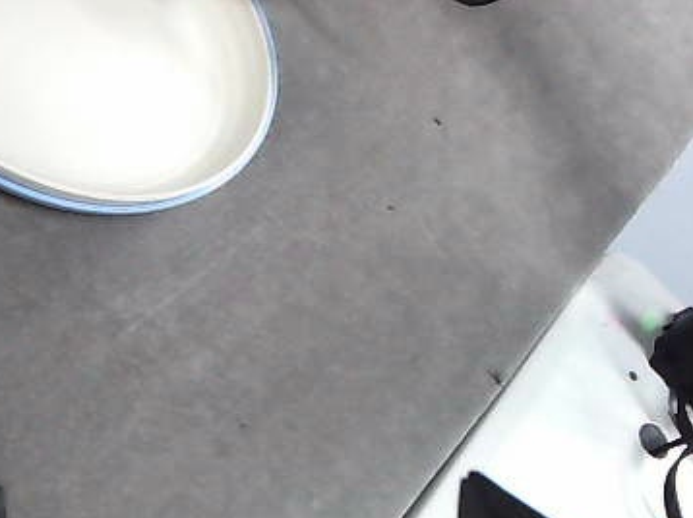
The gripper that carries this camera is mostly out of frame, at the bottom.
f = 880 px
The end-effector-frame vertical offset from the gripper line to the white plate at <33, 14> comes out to 4.7 centimeters up.
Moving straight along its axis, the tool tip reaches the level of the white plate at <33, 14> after 34.6 centimeters.
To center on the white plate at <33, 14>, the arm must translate left.
